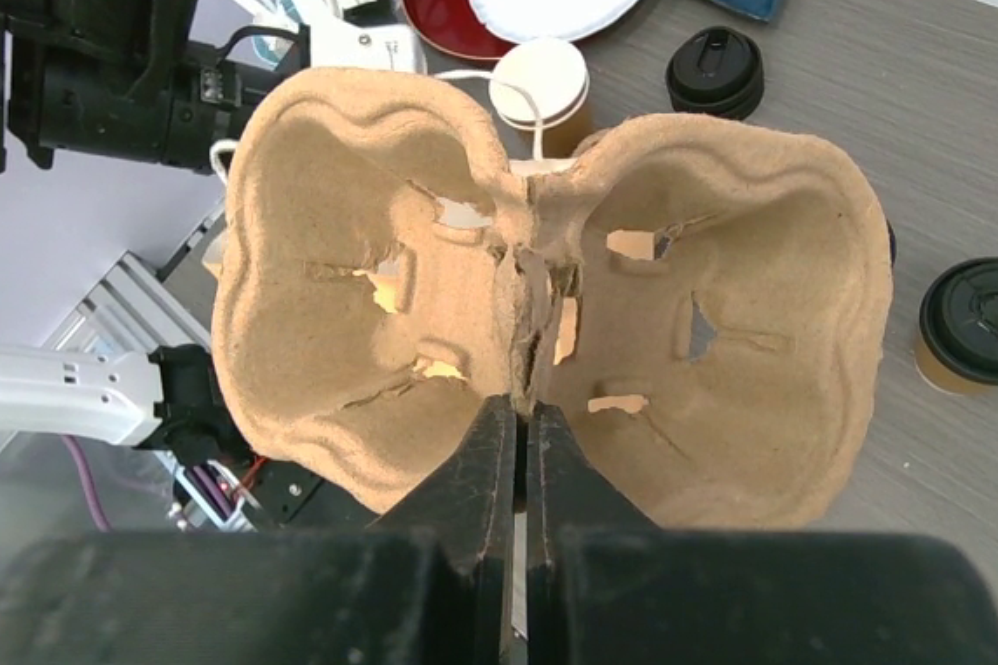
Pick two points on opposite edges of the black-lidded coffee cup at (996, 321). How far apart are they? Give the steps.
True size ≈ 8.6 cm
Edges: (996, 259), (996, 386)
Size in pixels = 386 - 259 = 127 px
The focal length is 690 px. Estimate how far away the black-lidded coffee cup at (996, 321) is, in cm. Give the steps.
Depth = focal length * true size / size in pixels = 690 * 8.6 / 127 = 46.7 cm
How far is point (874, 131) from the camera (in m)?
0.614
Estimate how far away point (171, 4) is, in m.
0.270
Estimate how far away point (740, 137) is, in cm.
14.6
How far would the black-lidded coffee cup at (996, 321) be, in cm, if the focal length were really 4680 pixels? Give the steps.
Depth = focal length * true size / size in pixels = 4680 * 8.6 / 127 = 316.9 cm
